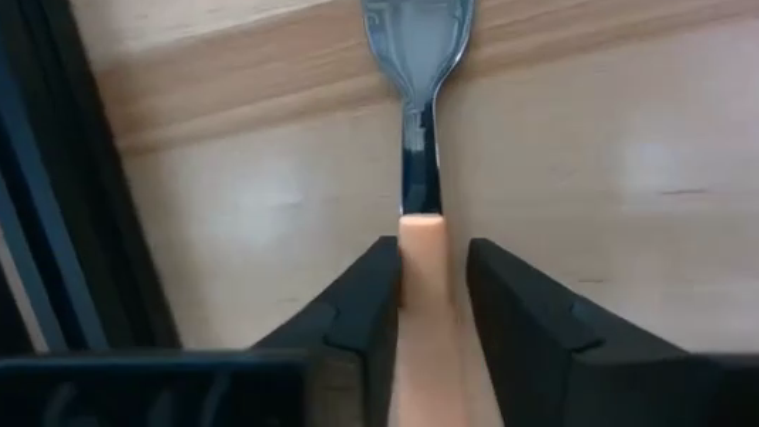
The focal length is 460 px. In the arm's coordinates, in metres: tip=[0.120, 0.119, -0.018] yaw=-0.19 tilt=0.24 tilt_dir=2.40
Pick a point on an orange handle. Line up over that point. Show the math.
Orange handle: at (423, 257)
Going straight down, the gripper lands at: (436, 256)
Gap right in the picture ≈ -0.001 m
Gap up in the picture ≈ 0.005 m
Picture right, in the arm's axes = (cos(yaw), sin(yaw)) = (cos(-0.19), sin(-0.19)) = (0.982, -0.189)
Picture up, in the arm's axes = (-sin(yaw), cos(yaw)) = (0.189, 0.982)
Move = gap right × picture right + gap up × picture up = -0.001 × (0.982, -0.189) + 0.005 × (0.189, 0.982) = (0.000, 0.005) m
Goal = tip + move = (0.120, 0.119) + (0.000, 0.005) = (0.120, 0.124) m
Distance to move = √(0.000² + 0.005²) = 0.005 m
Lined up already (within 0.02 m)? 0.005 < 0.02, so yes
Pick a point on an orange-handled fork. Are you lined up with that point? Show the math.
Orange-handled fork: at (419, 85)
Going straight down, the gripper lands at: (436, 256)
Gap right in the picture ≈ -0.003 m
Gap up in the picture ≈ 0.040 m
Picture right, in the arm's axes = (cos(yaw), sin(yaw)) = (cos(-0.19), sin(-0.19)) = (0.982, -0.189)
Picture up, in the arm's axes = (-sin(yaw), cos(yaw)) = (0.189, 0.982)
Move = gap right × picture right + gap up × picture up = -0.003 × (0.982, -0.189) + 0.040 × (0.189, 0.982) = (0.005, 0.040) m
Goal = tip + move = (0.120, 0.119) + (0.005, 0.040) = (0.125, 0.159) m
Distance to move = √(0.005² + 0.040²) = 0.040 m
Lined up (within 0.02 m)? 0.040 ≥ 0.02, so no
